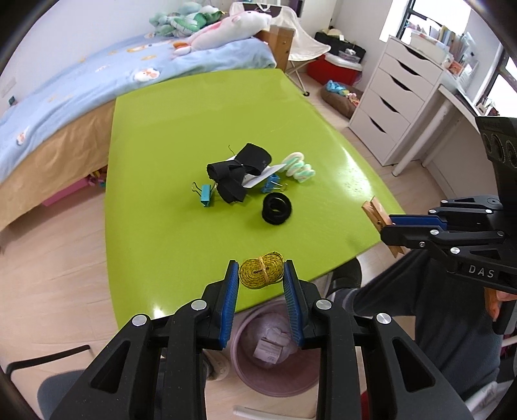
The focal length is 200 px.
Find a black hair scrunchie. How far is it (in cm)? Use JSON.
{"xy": [276, 208], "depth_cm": 24.8}
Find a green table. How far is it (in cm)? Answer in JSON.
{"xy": [181, 129], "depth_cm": 31.1}
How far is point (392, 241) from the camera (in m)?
0.14
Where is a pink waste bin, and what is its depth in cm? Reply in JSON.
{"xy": [246, 375], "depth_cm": 29.3}
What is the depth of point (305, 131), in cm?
35.1
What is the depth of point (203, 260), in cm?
21.0
